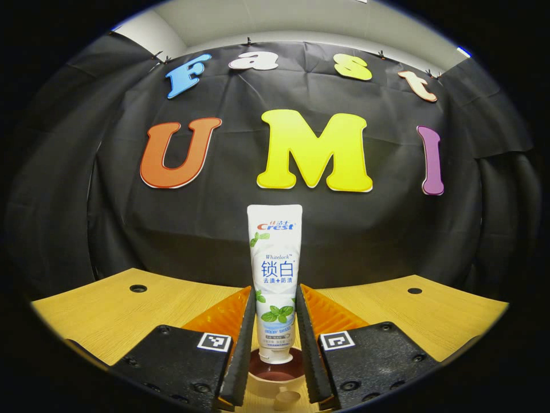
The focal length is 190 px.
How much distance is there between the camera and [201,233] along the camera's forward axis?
0.460 metres

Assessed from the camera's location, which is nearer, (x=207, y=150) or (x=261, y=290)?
(x=261, y=290)

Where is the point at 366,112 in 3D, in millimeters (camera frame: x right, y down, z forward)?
(316, -374, 504)

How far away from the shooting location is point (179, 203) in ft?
1.535

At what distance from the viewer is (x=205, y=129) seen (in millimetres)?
508

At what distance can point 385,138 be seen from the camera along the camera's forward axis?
49.1 centimetres

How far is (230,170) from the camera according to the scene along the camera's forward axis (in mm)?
489

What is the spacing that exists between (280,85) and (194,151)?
404mm

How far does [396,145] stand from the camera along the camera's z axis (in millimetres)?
486

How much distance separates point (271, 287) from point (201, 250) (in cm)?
40.2

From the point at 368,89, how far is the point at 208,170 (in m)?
0.693

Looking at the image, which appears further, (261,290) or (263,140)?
(263,140)

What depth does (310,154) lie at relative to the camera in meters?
0.492

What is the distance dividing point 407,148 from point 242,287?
72.7 centimetres

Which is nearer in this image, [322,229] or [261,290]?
[261,290]

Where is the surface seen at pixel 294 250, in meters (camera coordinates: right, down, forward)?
(0.013, 0.033, 0.117)

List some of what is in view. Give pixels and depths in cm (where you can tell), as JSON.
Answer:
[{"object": "toothpaste", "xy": [274, 269], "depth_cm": 11.5}, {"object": "cup", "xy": [274, 374]}]

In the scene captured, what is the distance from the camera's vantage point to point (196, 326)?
0.246 feet
